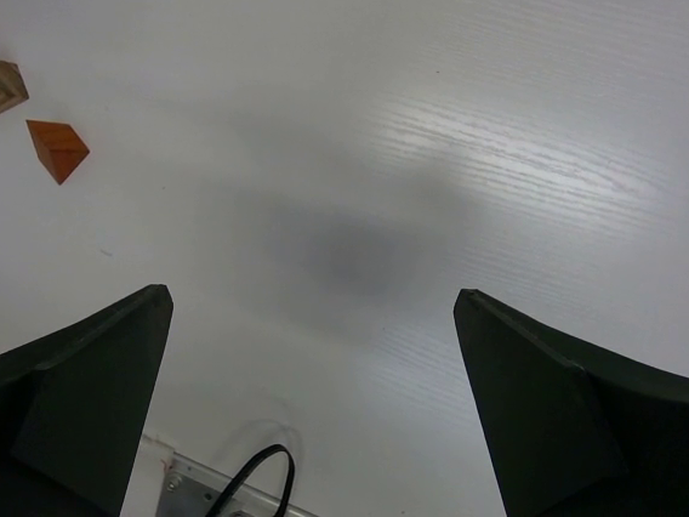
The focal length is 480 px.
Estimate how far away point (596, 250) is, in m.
0.295
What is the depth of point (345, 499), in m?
0.360
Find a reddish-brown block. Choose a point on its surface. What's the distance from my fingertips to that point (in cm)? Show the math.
Where the fingertips would meet: pixel (309, 301), depth ≈ 14.9 cm
Reddish-brown block: pixel (62, 149), depth ≈ 34.8 cm
Forward = object depth - fingertip depth = 34.8 - 14.9 = 19.9 cm
Right of the fingertips ≈ -18.5 cm
Down from the fingertips ≈ -8.2 cm
Straight-line distance = √(forward² + right² + down²) = √(19.9² + (-18.5)² + (-8.2)²) = 28.4 cm
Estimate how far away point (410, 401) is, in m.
0.337
